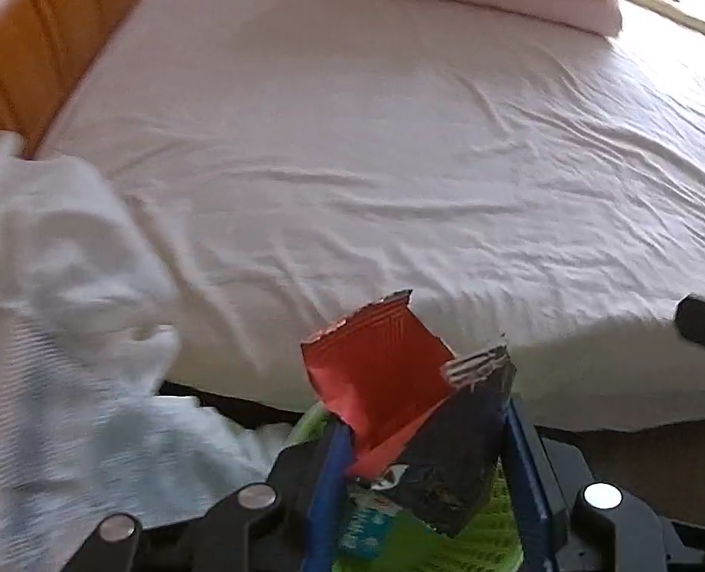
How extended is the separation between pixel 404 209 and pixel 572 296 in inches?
10.02

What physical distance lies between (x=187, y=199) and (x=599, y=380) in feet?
2.06

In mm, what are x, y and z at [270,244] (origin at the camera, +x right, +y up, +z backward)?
(-105, 52, -592)

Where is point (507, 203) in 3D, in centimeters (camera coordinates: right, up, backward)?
(22.4, 12.3, -65.7)

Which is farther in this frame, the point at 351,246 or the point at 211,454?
the point at 351,246

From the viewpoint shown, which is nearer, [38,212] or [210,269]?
[38,212]

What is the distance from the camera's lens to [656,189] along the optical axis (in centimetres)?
71.7

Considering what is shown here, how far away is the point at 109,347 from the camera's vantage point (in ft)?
0.84

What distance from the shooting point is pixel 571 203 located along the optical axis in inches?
26.43

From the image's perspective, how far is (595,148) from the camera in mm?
749

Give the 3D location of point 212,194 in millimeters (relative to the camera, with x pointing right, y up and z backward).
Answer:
(-195, 126, -626)

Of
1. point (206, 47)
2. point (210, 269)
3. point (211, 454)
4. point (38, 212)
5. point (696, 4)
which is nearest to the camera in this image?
point (38, 212)

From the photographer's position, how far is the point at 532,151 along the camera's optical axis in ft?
2.37

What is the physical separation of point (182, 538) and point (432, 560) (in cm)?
62.8

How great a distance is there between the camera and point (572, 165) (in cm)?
71.8

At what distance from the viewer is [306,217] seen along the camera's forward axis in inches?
24.34

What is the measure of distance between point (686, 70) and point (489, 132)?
84.1cm

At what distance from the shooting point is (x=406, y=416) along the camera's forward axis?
4.26 inches

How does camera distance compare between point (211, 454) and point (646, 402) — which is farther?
point (646, 402)

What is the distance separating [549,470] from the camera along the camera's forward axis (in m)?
0.08

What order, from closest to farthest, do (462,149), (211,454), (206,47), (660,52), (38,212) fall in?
(38,212)
(211,454)
(462,149)
(206,47)
(660,52)

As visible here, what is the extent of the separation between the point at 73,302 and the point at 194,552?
0.621ft

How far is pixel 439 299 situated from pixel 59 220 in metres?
0.44
